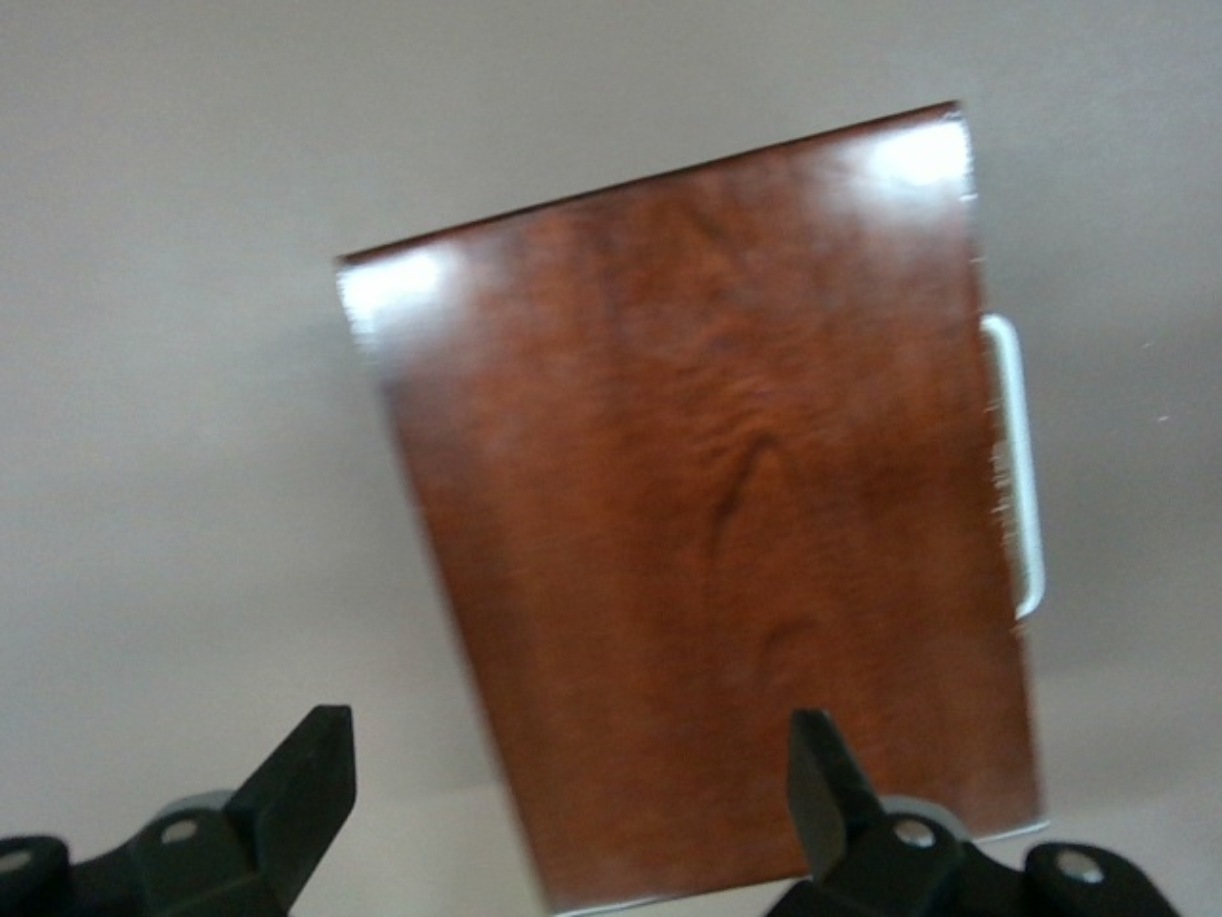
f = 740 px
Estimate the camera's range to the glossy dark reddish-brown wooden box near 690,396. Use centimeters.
~31.8 cm

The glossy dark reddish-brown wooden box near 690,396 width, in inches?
~9.8 in

